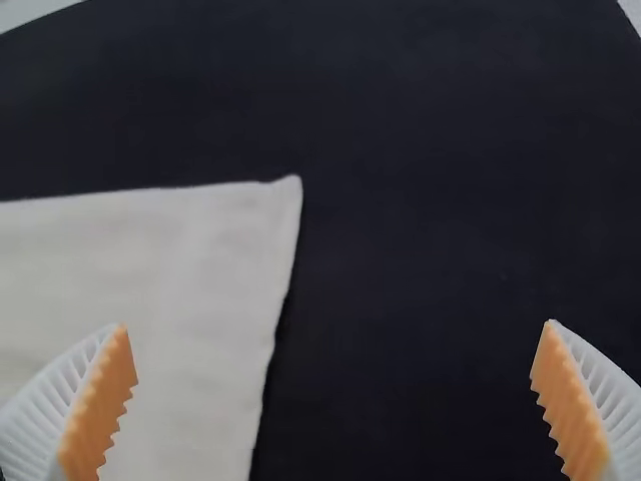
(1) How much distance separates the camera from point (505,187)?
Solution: 36.0 centimetres
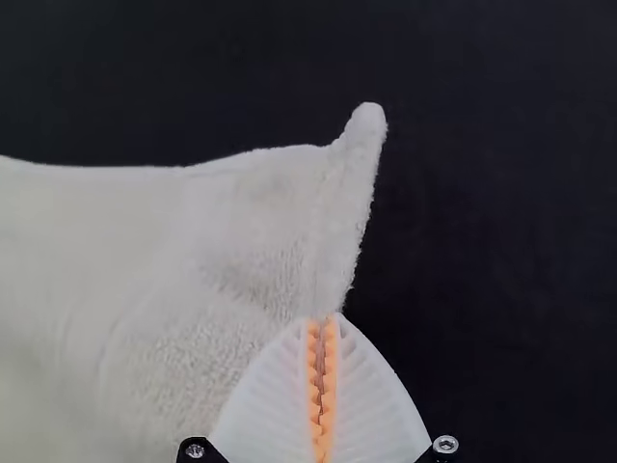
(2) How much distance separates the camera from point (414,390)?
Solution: 18.6 centimetres
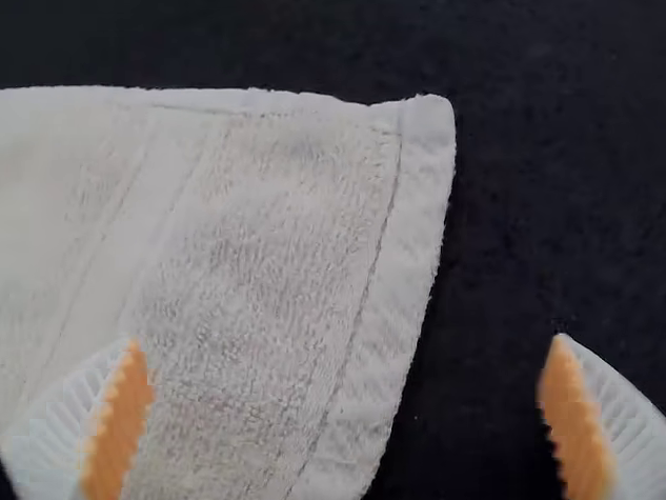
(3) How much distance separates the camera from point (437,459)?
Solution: 11.2 centimetres
